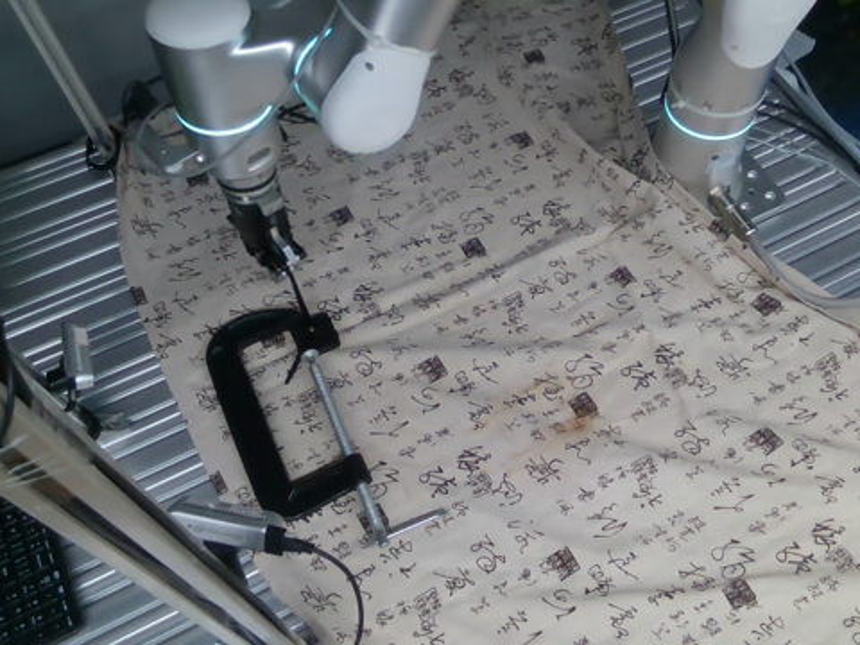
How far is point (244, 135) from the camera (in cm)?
86.2
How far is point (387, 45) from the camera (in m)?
0.736
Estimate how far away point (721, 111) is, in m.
1.054
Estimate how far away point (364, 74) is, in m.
0.748
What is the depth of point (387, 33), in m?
0.729
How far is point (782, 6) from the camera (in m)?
0.910
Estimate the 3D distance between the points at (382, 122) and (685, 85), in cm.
44.8
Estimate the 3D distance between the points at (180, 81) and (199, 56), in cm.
4.4
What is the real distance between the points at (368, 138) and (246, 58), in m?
0.135
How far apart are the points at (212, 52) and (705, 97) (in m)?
0.594
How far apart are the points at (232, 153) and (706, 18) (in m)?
0.561
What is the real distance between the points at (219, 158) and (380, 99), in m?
0.220
